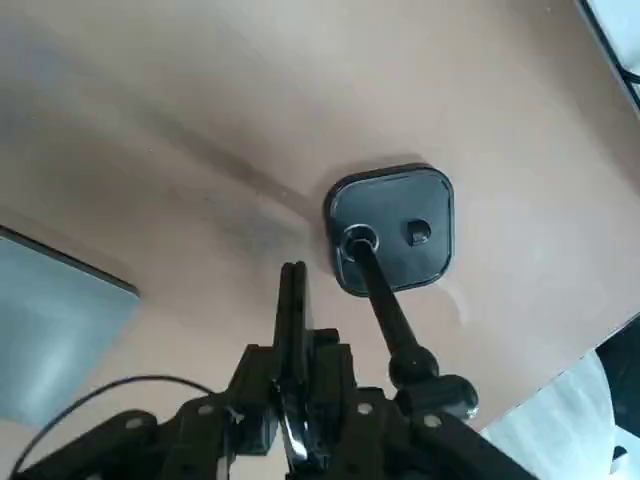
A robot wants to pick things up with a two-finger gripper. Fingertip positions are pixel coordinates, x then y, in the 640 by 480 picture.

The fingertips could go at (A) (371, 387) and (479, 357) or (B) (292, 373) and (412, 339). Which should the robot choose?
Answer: A

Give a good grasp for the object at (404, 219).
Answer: [[377, 385], [474, 358]]

